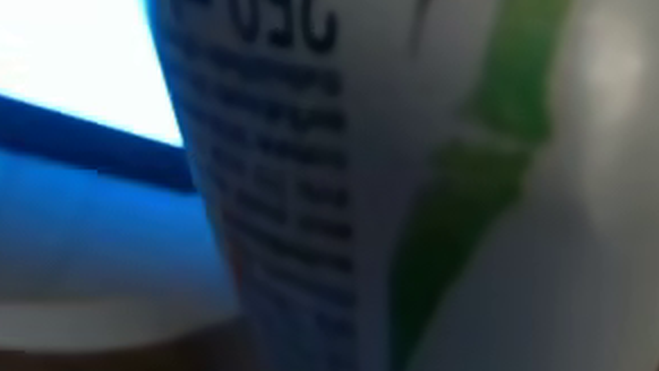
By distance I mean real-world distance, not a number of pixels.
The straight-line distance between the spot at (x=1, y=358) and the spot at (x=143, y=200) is 39 mm.
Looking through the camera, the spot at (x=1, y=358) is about 149 mm away.
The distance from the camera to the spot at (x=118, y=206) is 161 mm.
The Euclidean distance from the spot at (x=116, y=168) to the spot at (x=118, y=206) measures 8 mm.
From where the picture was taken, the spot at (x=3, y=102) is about 151 mm away.
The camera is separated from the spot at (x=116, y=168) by 161 mm.
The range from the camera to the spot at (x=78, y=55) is 159 mm.
